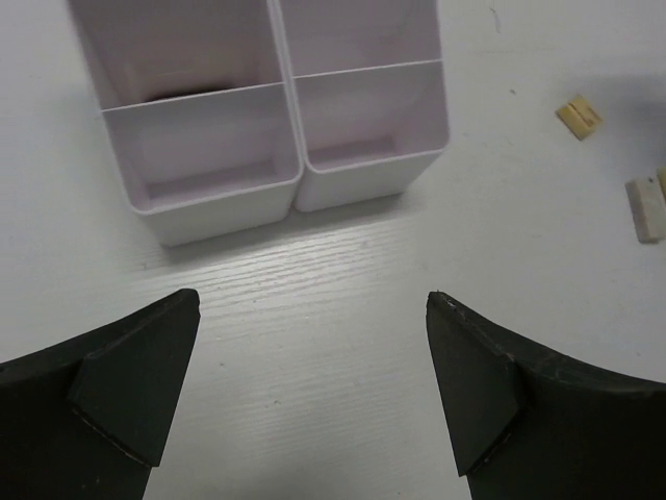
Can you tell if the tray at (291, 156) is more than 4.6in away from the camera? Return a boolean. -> True
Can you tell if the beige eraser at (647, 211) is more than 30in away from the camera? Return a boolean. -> False
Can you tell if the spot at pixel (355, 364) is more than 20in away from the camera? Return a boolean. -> False
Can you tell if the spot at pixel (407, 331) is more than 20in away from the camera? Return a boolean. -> False
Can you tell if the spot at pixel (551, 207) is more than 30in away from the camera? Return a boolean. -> False
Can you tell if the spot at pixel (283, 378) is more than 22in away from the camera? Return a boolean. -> False
